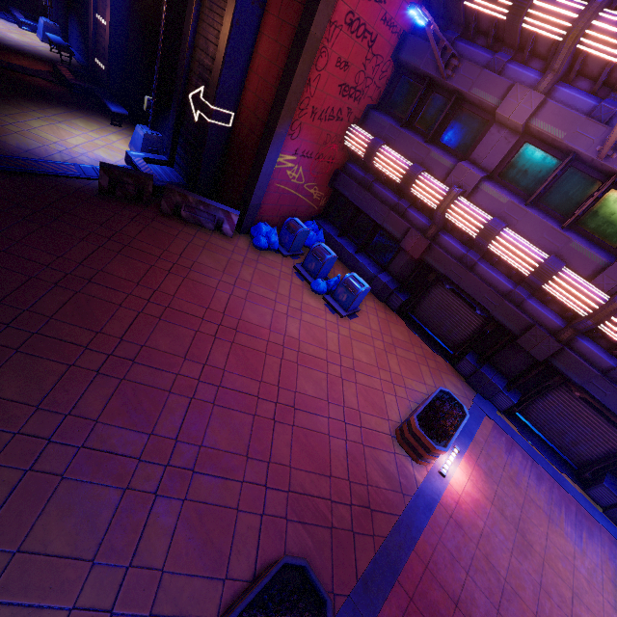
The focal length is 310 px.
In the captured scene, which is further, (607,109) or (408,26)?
(408,26)

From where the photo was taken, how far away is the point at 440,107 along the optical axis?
10.6 meters

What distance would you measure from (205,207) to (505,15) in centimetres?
1002

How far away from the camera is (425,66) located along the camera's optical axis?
9.96 metres

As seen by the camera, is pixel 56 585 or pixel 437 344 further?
pixel 437 344

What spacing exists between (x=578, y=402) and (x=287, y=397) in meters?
9.19

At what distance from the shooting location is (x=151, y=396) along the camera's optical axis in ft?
19.3

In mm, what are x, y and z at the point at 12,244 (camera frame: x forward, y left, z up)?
(6973, 6700, 1449)

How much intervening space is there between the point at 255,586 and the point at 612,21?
41.9 ft

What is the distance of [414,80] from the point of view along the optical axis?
10.8m

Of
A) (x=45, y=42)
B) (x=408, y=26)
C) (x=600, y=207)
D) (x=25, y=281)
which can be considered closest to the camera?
(x=25, y=281)

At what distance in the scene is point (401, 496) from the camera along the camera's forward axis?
6.64 metres

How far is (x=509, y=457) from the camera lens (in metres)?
9.11

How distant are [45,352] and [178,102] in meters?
10.0

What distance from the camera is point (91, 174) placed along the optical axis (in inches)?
397

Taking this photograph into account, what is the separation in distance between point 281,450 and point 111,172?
951cm

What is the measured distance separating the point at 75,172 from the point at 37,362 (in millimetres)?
7380

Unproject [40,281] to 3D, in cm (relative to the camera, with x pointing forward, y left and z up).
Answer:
(662, 575, 59)

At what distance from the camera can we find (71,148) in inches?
427

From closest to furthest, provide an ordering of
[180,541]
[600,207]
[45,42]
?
[180,541], [600,207], [45,42]

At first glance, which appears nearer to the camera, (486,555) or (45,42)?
(486,555)

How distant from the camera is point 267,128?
9625mm

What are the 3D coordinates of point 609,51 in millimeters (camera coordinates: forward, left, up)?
(7070, -6905, 5888)
